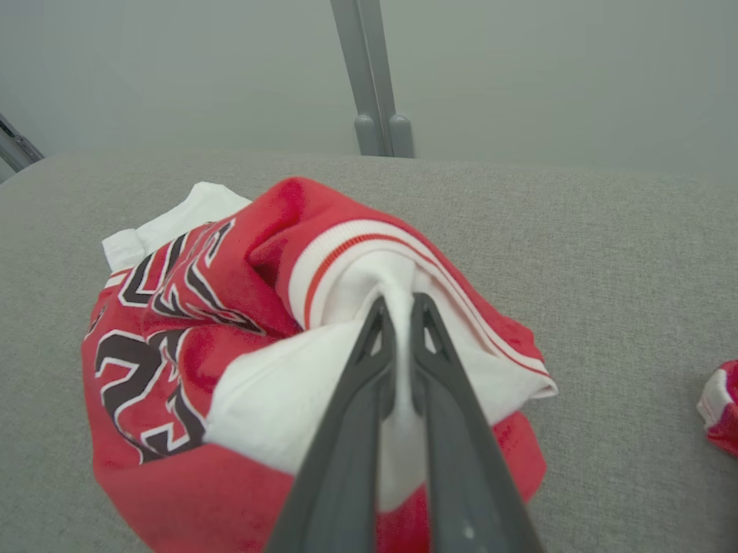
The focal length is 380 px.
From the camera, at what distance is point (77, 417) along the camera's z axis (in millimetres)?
259

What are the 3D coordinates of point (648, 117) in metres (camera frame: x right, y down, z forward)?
(0.427, -0.244, 0.545)

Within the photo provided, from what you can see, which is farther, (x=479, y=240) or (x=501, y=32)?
(x=501, y=32)

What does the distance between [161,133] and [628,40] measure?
923 mm

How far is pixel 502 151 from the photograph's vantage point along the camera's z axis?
2.197ft

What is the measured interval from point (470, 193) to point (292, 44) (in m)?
0.489

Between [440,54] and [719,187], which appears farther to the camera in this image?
[440,54]

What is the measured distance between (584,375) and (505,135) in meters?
0.539

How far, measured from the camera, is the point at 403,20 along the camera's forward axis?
0.551 m

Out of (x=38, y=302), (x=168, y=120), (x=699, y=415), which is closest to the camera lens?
(x=699, y=415)

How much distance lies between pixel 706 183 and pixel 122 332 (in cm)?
44.2

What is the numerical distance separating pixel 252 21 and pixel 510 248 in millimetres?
608

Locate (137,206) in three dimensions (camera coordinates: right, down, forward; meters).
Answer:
(-0.243, -0.074, 0.402)

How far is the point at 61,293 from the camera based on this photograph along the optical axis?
33.8 cm

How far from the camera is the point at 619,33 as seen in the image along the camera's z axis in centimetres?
47.5

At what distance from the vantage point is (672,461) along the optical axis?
178mm

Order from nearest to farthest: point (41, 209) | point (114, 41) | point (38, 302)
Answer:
point (38, 302), point (41, 209), point (114, 41)

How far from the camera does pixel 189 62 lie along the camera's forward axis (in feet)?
2.350

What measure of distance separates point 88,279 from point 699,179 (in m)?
0.551

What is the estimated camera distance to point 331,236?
4.58 inches

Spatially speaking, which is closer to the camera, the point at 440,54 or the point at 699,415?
the point at 699,415

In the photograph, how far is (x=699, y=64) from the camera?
472mm

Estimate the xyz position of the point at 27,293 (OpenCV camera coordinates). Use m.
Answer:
(-0.314, 0.015, 0.349)
